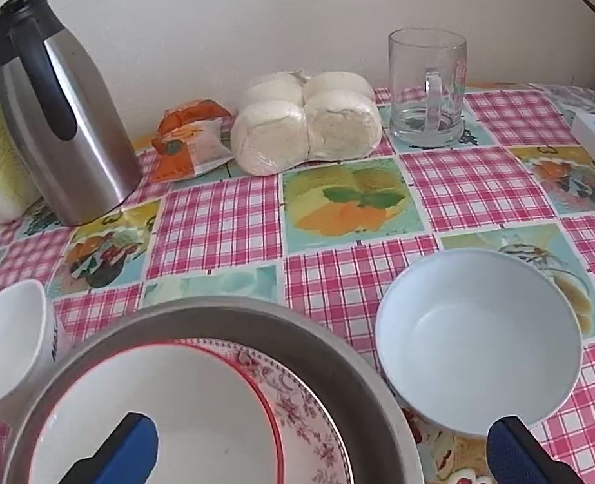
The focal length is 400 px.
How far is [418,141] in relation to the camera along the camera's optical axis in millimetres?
395

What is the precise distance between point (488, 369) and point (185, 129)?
37.8 centimetres

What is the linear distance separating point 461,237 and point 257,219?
0.172 metres

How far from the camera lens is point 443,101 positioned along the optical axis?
35.5 cm

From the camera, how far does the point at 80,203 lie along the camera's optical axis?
0.397 metres

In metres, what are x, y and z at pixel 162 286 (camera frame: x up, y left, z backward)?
(-0.034, 0.110, -0.310)

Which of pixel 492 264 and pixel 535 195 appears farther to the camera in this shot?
pixel 535 195

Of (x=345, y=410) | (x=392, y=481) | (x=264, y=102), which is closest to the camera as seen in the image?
(x=392, y=481)

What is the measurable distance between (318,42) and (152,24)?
0.228m

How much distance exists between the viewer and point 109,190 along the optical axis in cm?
40.8

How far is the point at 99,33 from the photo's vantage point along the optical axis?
0.447 metres

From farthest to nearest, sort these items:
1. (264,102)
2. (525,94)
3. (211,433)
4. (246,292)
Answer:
(525,94) → (264,102) → (246,292) → (211,433)

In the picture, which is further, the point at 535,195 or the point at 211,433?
the point at 535,195

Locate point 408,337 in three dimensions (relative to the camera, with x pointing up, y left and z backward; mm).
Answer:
(-52, -61, -208)

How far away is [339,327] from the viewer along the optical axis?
0.257 m

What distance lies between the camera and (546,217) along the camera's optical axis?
0.297 meters

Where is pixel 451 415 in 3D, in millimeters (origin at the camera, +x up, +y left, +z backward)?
(-86, -78, -175)

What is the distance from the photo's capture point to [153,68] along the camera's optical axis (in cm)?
49.8

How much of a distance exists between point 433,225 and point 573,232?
12.8cm

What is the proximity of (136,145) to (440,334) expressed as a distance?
0.488 meters

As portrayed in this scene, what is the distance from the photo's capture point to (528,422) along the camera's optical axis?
0.475 ft

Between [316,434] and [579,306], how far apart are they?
21.2 cm
